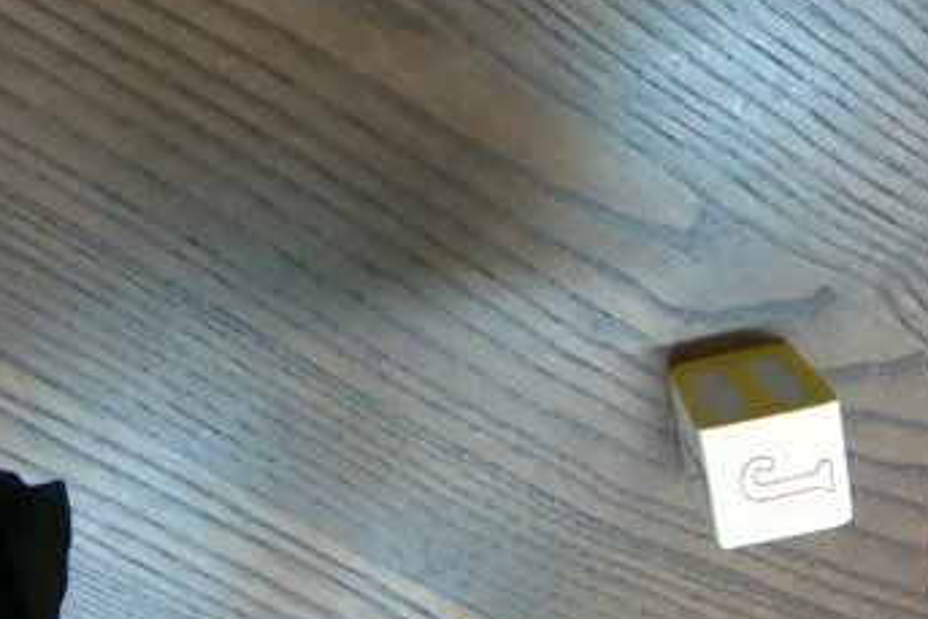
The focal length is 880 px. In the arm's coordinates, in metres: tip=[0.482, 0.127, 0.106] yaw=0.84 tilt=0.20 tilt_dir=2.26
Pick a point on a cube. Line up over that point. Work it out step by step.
Cube: pixel (753, 401)
Going straight down, the gripper lands at: (454, 240)
Gap right in the image ≈ 0.064 m
Gap up in the image ≈ -0.029 m
Image right, in the arm's axes = (cos(yaw), sin(yaw)) = (cos(0.84), sin(0.84)) = (0.667, 0.745)
Image up, in the arm's axes = (-sin(yaw), cos(yaw)) = (-0.745, 0.667)
Move = gap right × image right + gap up × image up = 0.064 × (0.667, 0.745) + (-0.029) × (-0.745, 0.667) = (0.064, 0.028) m
Goal = tip + move = (0.482, 0.127) + (0.064, 0.028) = (0.546, 0.155) m
Length of the move = √(0.064² + 0.028²) = 0.070 m
Lined up already (within 0.02 m)? 0.070 ≥ 0.02, so no
